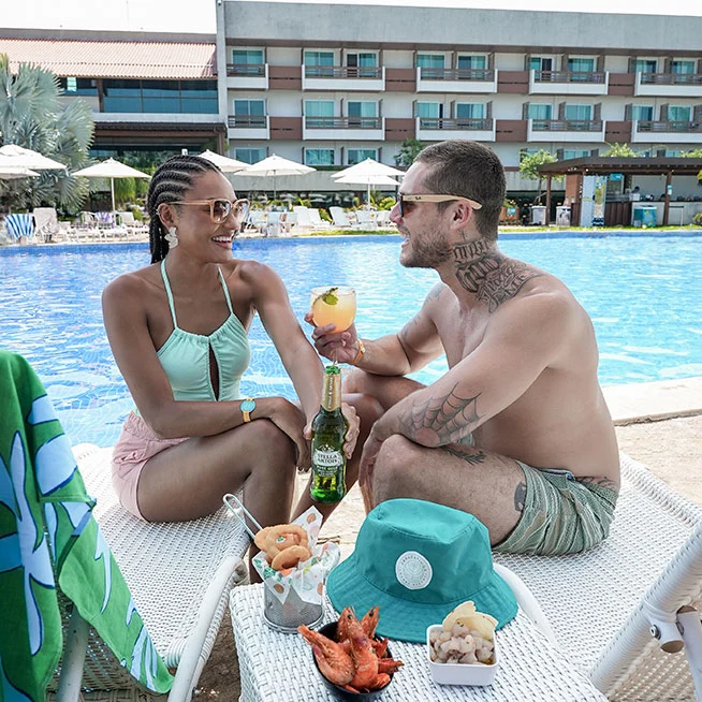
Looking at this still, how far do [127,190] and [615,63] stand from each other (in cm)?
2801

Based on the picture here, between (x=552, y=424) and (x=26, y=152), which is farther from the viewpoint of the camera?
(x=26, y=152)

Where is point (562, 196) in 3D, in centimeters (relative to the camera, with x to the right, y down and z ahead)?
(1087, -790, 3581)

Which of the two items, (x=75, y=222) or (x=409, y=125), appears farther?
(x=409, y=125)

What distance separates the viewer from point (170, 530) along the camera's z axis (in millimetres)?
2279

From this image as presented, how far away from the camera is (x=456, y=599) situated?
4.91 ft

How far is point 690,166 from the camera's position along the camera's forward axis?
87.9 ft

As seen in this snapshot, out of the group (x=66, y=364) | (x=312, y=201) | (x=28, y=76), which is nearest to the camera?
(x=66, y=364)

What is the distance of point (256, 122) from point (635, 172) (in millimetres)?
18501

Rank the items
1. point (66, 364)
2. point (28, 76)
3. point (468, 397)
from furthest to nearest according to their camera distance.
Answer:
point (28, 76) > point (66, 364) > point (468, 397)

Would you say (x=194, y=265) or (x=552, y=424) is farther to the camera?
(x=194, y=265)

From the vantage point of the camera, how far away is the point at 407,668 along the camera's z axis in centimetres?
133

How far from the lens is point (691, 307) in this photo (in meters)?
11.3

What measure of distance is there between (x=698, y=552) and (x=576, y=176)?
27.3m

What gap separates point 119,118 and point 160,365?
34.4 meters

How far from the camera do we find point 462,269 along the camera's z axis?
7.77 ft

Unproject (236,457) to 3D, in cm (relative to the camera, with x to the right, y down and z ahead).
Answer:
(-37, 34, 225)

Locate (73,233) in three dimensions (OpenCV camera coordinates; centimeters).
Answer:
(-762, -323, 1919)

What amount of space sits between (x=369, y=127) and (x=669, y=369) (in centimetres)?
3066

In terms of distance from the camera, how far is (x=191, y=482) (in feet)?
7.39

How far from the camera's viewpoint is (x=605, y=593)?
1894mm

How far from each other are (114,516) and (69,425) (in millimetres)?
3993

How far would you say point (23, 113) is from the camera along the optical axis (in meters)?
22.6
